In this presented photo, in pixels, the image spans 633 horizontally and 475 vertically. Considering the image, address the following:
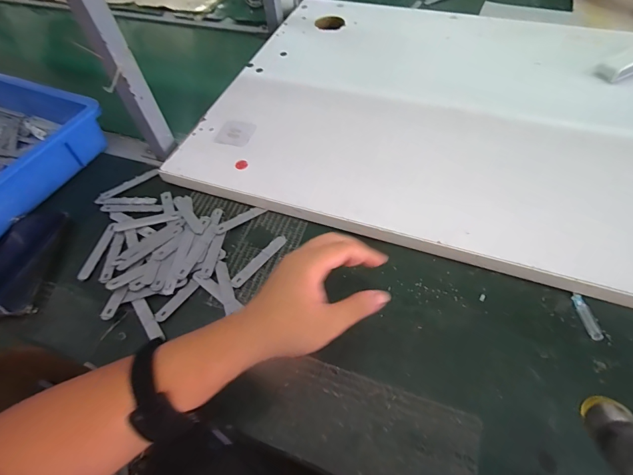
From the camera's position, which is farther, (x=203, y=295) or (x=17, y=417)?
(x=203, y=295)

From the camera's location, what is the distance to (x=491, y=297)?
446 millimetres

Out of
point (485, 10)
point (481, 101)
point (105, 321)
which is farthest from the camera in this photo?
point (485, 10)

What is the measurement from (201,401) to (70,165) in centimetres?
48.4

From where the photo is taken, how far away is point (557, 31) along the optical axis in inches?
27.49

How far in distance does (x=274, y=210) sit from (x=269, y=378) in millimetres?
225

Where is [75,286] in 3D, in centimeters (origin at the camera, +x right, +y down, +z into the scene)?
(-32.4, 6.6, 50.2)

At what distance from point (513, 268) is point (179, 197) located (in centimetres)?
47.0

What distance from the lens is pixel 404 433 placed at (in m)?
0.366

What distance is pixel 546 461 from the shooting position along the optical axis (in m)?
0.347

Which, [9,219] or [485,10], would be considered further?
[485,10]

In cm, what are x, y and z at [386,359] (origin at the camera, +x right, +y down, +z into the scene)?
(7.8, 13.5, 41.2)

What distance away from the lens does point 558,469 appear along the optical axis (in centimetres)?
34.3

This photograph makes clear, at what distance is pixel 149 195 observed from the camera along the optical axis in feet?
1.889

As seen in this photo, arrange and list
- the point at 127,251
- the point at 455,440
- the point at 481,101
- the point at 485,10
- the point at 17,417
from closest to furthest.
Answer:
the point at 17,417 → the point at 455,440 → the point at 127,251 → the point at 481,101 → the point at 485,10

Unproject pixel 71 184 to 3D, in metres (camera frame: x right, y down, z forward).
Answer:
(-0.404, -0.088, 0.617)

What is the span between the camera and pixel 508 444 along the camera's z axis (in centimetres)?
36.0

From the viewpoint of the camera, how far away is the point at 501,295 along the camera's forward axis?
446 mm

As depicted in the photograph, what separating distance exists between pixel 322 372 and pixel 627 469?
10.12 inches

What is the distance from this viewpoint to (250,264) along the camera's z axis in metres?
0.490

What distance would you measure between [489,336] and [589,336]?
0.343ft

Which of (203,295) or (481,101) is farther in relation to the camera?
(481,101)

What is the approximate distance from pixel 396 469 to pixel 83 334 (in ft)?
1.263
